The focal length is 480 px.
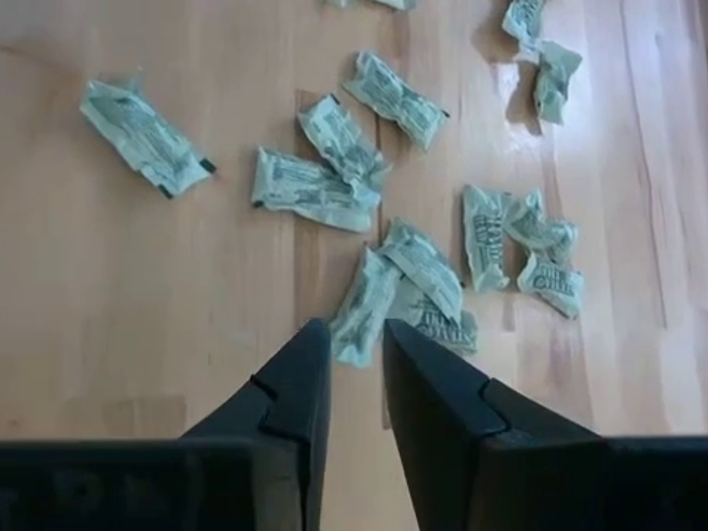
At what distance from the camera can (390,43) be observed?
0.252 meters

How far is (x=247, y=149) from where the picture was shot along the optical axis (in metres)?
0.203

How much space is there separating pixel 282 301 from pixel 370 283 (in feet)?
0.131

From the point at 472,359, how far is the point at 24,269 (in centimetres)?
20.2

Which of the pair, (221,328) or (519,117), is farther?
(519,117)

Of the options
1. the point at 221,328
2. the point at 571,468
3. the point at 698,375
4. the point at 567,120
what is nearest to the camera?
the point at 571,468

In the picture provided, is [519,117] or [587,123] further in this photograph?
[587,123]

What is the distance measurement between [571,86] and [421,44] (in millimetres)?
124

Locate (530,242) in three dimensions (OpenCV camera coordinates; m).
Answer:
(0.097, -0.013, 0.274)

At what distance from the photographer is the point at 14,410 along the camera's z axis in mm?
149

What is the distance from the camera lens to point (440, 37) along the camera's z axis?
0.271 m

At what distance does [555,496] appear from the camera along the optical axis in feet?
0.148

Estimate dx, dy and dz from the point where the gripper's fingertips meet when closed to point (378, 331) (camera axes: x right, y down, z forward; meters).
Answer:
(0.008, 0.011, 0.106)

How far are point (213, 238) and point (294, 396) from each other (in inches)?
5.25

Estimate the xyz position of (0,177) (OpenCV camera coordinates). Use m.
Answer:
(-0.121, -0.030, 0.155)

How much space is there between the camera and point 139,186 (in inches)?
7.03

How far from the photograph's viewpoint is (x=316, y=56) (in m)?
0.227

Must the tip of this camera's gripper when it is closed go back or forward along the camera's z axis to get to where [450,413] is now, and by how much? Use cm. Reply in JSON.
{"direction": "back", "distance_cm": 4.2}

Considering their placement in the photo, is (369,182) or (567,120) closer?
(369,182)

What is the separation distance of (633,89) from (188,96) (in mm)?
326

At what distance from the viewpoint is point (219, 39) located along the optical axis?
20.3 cm

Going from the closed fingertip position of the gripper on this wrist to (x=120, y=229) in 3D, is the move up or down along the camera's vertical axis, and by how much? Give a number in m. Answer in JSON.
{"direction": "up", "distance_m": 0.031}

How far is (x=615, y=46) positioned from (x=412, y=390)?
374 mm

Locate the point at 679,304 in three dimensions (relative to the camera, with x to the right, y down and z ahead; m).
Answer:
(0.227, 0.027, 0.351)

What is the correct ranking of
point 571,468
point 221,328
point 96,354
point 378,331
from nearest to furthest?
point 571,468 → point 96,354 → point 221,328 → point 378,331

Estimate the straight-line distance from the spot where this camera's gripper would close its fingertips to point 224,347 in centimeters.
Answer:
9.5

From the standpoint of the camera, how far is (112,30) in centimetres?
18.1
